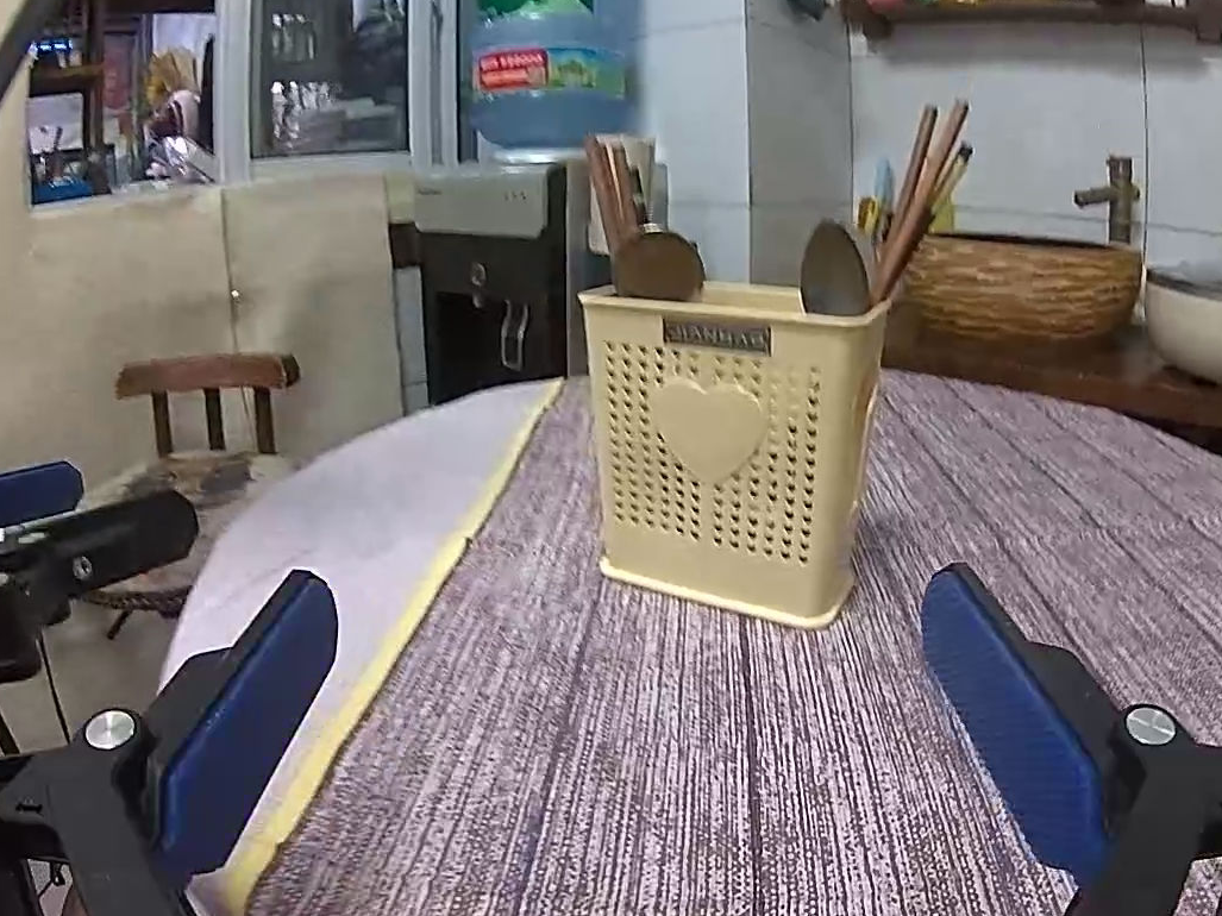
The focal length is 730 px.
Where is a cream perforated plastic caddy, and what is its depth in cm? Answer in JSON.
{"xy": [733, 408], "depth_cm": 32.3}
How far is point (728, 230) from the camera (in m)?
1.124
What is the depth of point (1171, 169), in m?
0.961
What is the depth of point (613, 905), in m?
0.180
